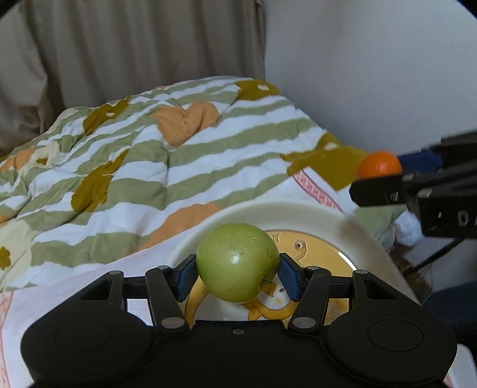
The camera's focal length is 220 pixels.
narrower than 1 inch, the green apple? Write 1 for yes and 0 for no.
0

